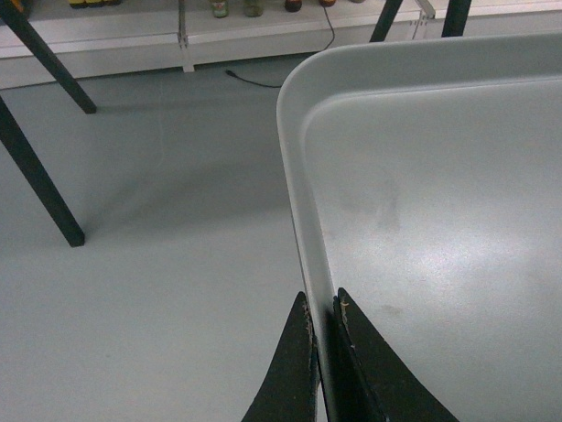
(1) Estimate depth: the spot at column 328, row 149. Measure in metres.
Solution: 0.131 meters.
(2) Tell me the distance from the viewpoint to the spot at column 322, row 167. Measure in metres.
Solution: 0.127 meters.
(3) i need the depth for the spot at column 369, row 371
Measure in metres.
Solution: 0.069 meters.
